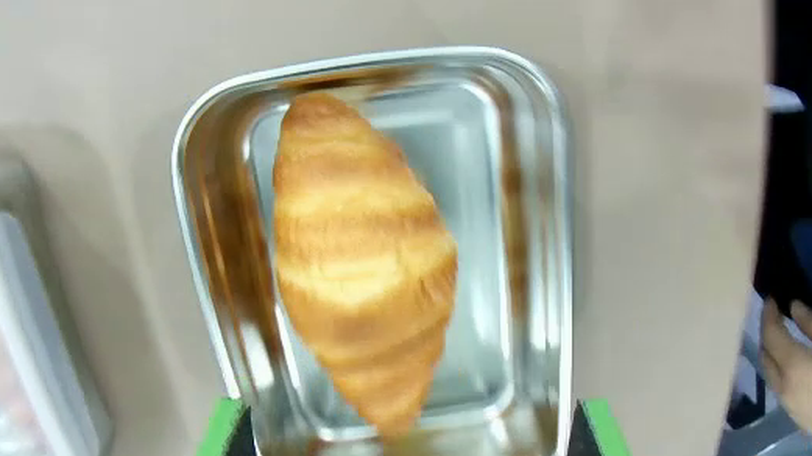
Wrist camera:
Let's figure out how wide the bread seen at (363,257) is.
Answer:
6.7 centimeters
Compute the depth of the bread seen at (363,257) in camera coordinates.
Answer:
Close to 19.1 centimeters.
